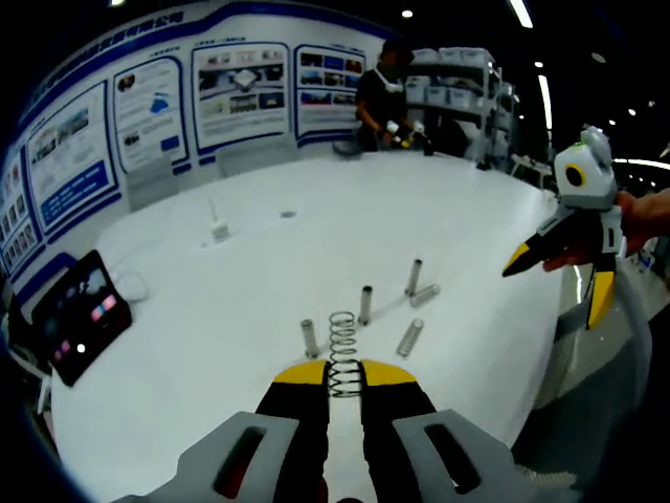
Question: Please tell me whether pixel (488, 270) or the pins at (365, 304) is farther from the camera.
Answer: pixel (488, 270)

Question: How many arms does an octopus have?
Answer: Eight arms.

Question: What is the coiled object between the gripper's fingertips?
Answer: It is a metal spring.

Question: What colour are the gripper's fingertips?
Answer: The fingertips are yellow and black.

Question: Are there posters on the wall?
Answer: Yes, there are several.

